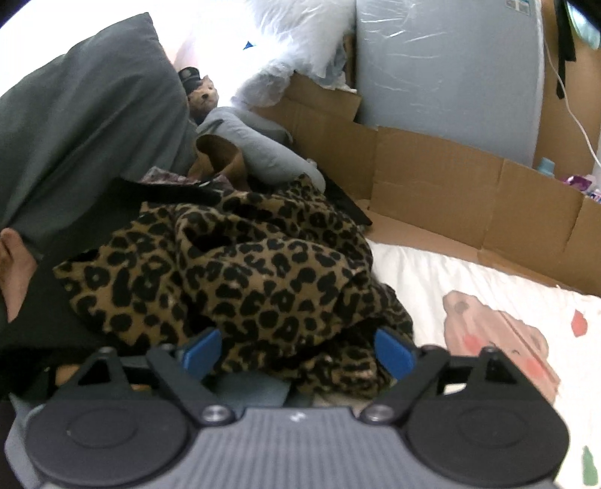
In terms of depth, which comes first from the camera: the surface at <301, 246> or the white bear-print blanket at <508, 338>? The surface at <301, 246> is the nearer one.
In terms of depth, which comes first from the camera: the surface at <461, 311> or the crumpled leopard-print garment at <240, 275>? The crumpled leopard-print garment at <240, 275> is the nearer one.
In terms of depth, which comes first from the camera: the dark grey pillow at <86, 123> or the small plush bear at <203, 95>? The dark grey pillow is the nearer one.
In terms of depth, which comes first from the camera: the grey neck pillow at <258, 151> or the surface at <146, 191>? The surface at <146, 191> is the nearer one.
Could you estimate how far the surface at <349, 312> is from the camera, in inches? 10 in from the camera.
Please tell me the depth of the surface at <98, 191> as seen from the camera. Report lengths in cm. I'd estimate 34 cm.
